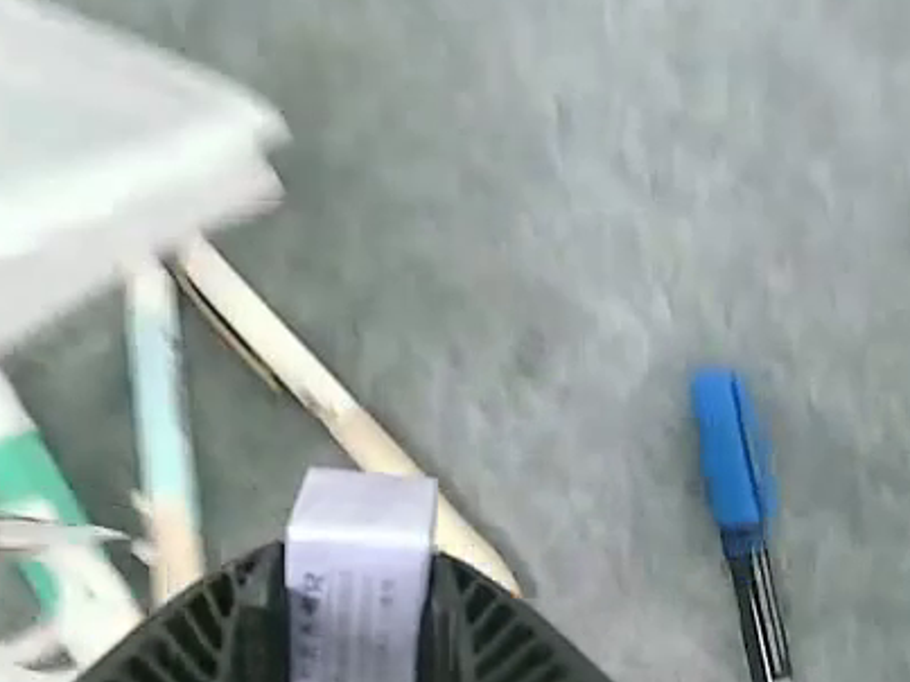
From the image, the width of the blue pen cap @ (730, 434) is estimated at 1.8 cm.
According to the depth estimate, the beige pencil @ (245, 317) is 27.5 cm from the camera.
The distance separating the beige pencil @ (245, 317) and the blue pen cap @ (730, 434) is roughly 13.4 cm.
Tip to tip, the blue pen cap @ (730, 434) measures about 4.4 cm.
